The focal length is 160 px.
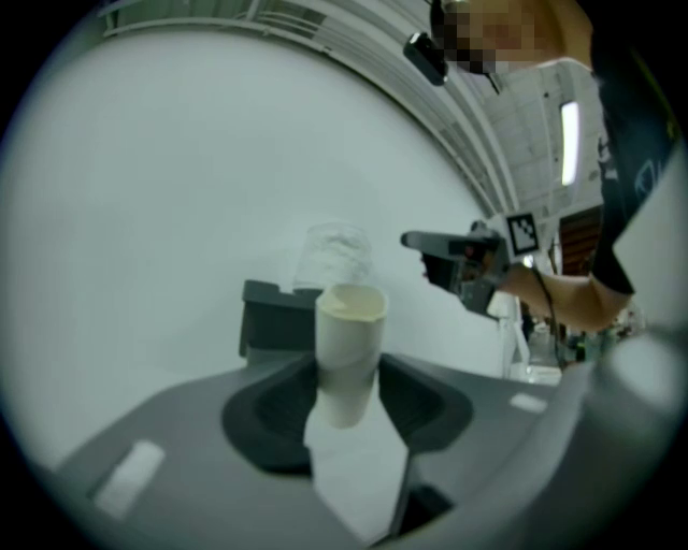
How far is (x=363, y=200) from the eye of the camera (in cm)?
38.2

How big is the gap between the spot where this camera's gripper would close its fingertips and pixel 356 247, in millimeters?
133

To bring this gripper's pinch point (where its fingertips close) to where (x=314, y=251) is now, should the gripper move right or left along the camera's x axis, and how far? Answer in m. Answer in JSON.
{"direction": "left", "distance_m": 0.046}

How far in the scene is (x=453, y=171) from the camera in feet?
3.631

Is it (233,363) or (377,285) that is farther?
(377,285)

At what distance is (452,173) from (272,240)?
58.90 inches

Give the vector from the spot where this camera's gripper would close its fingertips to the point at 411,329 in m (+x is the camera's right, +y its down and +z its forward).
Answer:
(0.161, 0.086, 0.277)

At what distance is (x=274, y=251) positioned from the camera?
24.8cm

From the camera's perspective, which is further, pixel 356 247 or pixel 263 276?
pixel 263 276

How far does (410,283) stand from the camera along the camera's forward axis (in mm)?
416

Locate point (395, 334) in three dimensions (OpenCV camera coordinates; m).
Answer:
(0.115, 0.138, 0.354)

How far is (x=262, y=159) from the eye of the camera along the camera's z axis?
0.849 ft

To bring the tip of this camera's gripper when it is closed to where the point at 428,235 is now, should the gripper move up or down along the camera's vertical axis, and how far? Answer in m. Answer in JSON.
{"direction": "up", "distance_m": 0.104}

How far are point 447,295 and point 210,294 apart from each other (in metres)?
0.657

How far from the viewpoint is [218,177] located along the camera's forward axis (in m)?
0.211

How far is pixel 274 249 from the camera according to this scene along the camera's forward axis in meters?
0.248

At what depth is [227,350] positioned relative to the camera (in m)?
0.185

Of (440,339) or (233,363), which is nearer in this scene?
(233,363)

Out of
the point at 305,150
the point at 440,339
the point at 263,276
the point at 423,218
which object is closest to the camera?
the point at 263,276

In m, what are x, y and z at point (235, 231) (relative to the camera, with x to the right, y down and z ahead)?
(-0.169, -0.068, 0.219)

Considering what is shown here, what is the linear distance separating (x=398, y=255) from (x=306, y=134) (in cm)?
39.3

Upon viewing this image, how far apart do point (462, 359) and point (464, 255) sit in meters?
0.621

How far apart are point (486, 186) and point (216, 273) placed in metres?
2.421

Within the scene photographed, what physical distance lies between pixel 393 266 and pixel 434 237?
20.6cm

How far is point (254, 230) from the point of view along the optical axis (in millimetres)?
235

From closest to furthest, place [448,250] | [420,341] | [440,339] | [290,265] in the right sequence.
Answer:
[448,250], [290,265], [420,341], [440,339]

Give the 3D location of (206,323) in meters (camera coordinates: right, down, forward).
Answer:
(-0.189, 0.067, 0.177)
